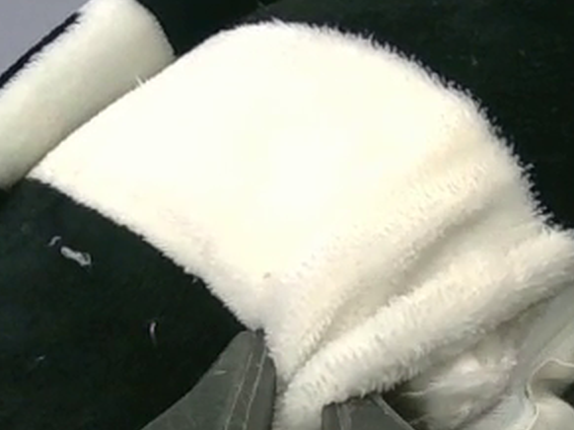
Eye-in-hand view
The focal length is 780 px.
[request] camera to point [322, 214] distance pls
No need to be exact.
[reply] 14 cm
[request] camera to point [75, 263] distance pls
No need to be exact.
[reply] 17 cm
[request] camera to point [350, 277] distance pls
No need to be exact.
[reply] 13 cm
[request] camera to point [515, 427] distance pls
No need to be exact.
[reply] 14 cm
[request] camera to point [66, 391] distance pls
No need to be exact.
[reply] 15 cm
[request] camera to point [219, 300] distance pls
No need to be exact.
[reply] 15 cm
